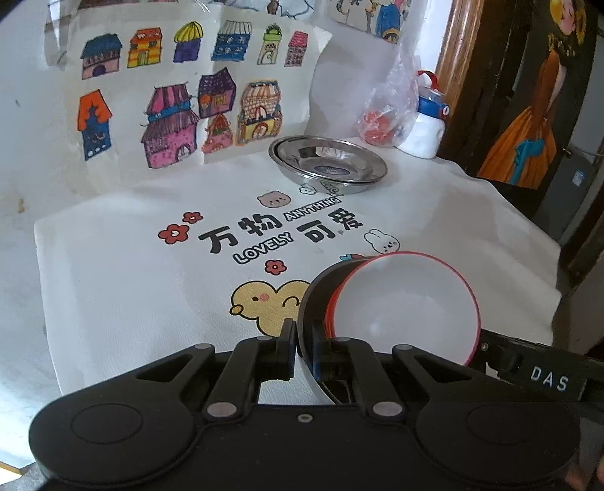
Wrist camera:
(1) How much distance lies between the surface at column 113, row 157 and the surface at column 497, row 111, point to point? Give it in cm.
Solution: 98.1
(2) Find the depth of the surface at column 224, row 55. Give it in cm.
Solution: 27.9
(3) Answer this for the image: the surface at column 319, row 133 closer to the camera than the surface at column 233, row 147?
Solution: No
(4) Guess how far the surface at column 113, row 157 is from the lens. Give it in cm.
Solution: 26.4
(5) closest to cam between the surface at column 147, row 341 and the surface at column 326, row 69?
Solution: surface at column 147, row 341
